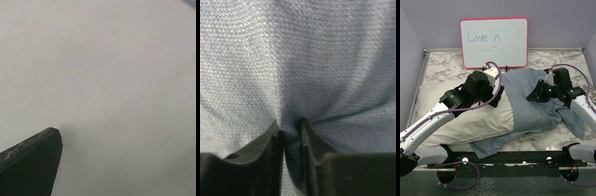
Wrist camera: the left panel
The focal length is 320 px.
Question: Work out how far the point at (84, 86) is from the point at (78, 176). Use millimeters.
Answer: Roughly 43 millimeters.

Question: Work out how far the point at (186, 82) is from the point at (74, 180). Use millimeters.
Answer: Roughly 71 millimeters.

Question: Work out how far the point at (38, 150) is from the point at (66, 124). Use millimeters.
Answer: Roughly 34 millimeters.

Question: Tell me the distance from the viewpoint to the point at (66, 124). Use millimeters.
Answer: 163 millimeters from the camera.

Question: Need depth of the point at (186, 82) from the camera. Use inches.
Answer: I'd say 6.1 inches.

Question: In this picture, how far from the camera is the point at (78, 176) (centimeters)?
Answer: Looks like 15.8 centimeters.

